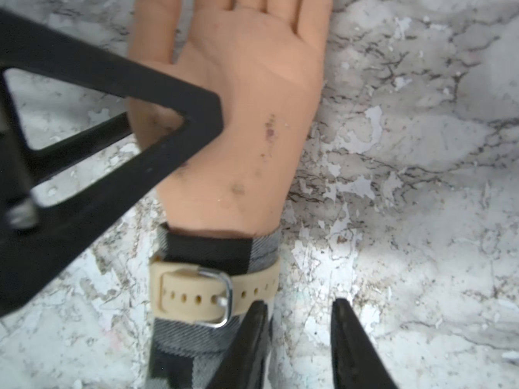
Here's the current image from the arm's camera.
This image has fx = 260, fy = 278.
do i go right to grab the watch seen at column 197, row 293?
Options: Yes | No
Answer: No
